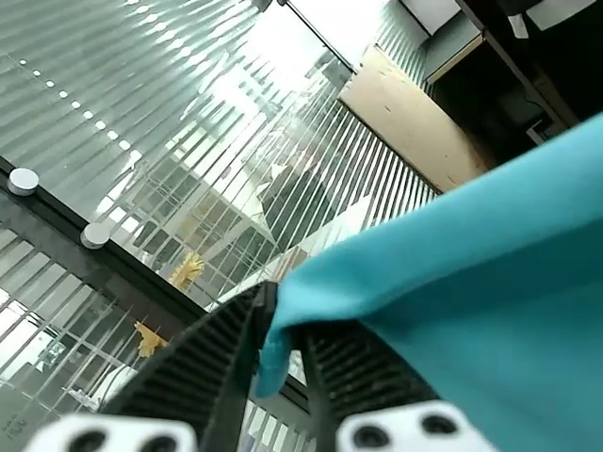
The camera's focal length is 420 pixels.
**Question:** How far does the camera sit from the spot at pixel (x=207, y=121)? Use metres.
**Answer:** 0.976m

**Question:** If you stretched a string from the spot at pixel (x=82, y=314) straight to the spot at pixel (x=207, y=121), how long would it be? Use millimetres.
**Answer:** 524mm

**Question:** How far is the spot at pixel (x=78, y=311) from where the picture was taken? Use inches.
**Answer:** 24.1in

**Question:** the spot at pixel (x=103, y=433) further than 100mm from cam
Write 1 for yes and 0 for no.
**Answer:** 0

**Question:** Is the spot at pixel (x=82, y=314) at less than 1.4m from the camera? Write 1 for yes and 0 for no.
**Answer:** 1

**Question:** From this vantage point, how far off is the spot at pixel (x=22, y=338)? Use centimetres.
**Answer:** 55.8cm

